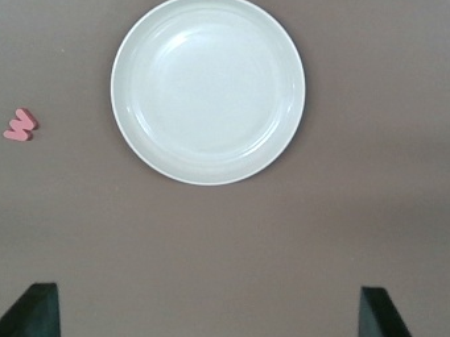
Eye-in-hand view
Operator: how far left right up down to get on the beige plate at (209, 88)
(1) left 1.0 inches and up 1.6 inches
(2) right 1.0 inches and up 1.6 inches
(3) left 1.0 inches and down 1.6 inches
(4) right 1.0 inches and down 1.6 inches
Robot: 1
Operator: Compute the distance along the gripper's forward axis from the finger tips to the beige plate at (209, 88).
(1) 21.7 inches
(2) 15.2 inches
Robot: 2
